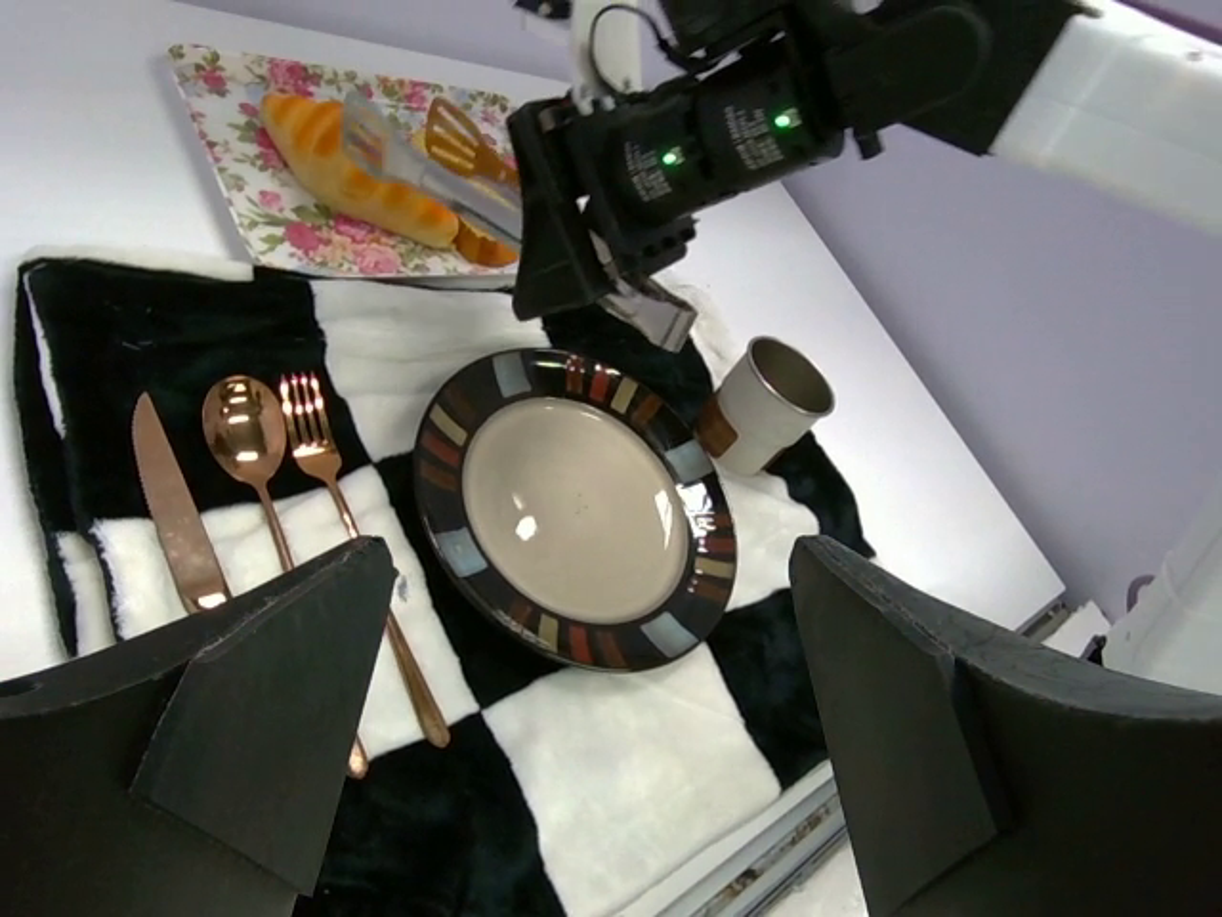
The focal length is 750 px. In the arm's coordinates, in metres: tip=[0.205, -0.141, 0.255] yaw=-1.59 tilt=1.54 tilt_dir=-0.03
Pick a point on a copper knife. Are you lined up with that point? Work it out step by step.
Copper knife: at (184, 539)
Going straight down, the gripper lands at: (330, 801)
Offset right in the picture ~ -0.089 m
Offset up in the picture ~ 0.100 m
Picture right, in the arm's axes = (cos(yaw), sin(yaw)) = (cos(-1.59), sin(-1.59)) = (-0.019, -1.000)
Picture up, in the arm's axes = (-sin(yaw), cos(yaw)) = (1.000, -0.019)
Move = offset right * picture right + offset up * picture up = -0.089 * (-0.019, -1.000) + 0.100 * (1.000, -0.019) = (0.102, 0.087) m
New position = tip + move = (0.205, -0.141) + (0.102, 0.087) = (0.307, -0.054) m
Distance to move = sqrt(0.102**2 + 0.087**2) = 0.134 m
Lined up (within 0.02 m)? 0.134 >= 0.02, so no
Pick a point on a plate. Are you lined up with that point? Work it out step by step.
Plate: at (575, 507)
Going straight down, the gripper lands at: (330, 801)
Offset right in the picture ~ 0.109 m
Offset up in the picture ~ 0.187 m
Picture right, in the arm's axes = (cos(yaw), sin(yaw)) = (cos(-1.59), sin(-1.59)) = (-0.019, -1.000)
Picture up, in the arm's axes = (-sin(yaw), cos(yaw)) = (1.000, -0.019)
Move = offset right * picture right + offset up * picture up = 0.109 * (-0.019, -1.000) + 0.187 * (1.000, -0.019) = (0.185, -0.113) m
New position = tip + move = (0.205, -0.141) + (0.185, -0.113) = (0.390, -0.254) m
Distance to move = sqrt(0.185**2 + (-0.113)**2) = 0.217 m
Lined up (within 0.02 m)? 0.217 >= 0.02, so no
